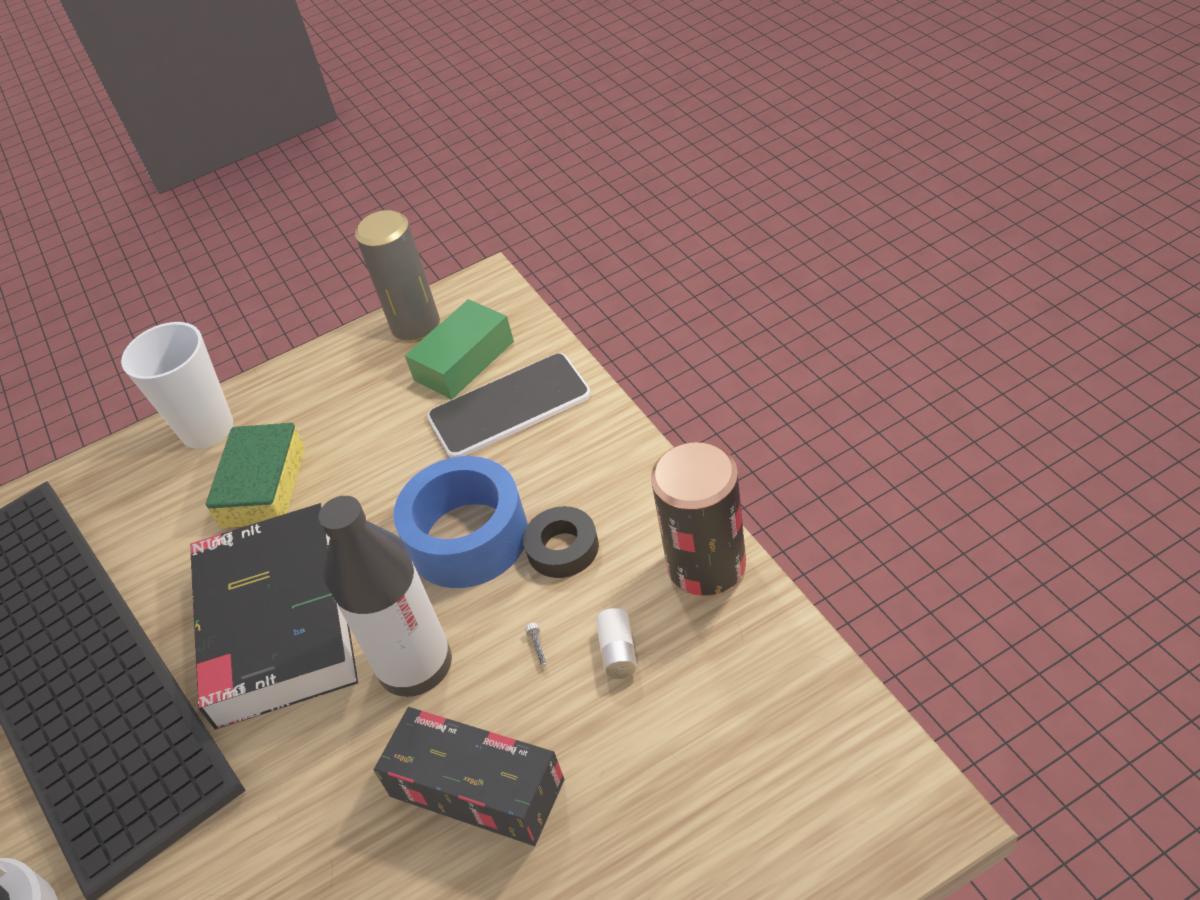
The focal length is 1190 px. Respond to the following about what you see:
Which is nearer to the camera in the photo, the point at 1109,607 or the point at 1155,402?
the point at 1109,607

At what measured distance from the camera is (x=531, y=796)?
827 millimetres

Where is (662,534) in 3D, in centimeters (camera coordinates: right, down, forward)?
(4.9, 6.7, 93.9)

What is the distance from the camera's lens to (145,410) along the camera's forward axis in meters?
2.229

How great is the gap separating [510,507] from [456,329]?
0.849ft

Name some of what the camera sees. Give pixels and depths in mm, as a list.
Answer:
- cup [181, 387]: 1110 mm
- phone [508, 405]: 1143 mm

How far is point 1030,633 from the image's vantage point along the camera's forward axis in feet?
5.378

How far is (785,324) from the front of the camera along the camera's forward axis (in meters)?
2.124

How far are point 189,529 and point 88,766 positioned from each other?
24.9cm

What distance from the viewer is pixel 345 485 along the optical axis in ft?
3.660

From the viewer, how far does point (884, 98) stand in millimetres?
2546

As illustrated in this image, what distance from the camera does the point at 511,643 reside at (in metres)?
0.969

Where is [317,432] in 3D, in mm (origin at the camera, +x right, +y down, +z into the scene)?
(-278, -17, 1169)

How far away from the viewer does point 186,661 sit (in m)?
1.006

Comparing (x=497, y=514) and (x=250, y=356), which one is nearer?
(x=497, y=514)

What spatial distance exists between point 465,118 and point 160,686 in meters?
2.015

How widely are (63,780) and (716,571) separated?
0.535 m

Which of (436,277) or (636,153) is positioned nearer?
(436,277)
